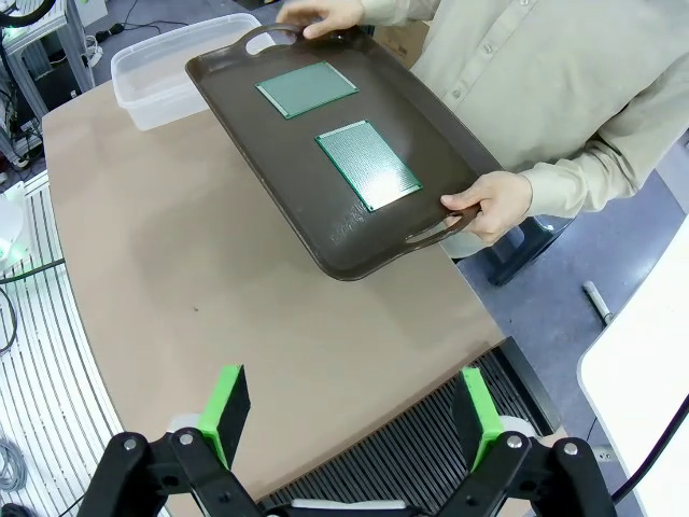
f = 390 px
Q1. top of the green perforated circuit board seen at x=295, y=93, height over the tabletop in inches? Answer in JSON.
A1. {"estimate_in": 8.0}

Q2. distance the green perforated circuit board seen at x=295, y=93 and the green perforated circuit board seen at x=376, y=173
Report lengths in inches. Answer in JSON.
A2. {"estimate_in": 6.6}

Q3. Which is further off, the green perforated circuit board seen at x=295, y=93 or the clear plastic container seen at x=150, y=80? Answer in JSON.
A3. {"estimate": "clear plastic container"}

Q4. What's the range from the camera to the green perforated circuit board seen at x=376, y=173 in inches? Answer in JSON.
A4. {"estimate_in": 18.1}

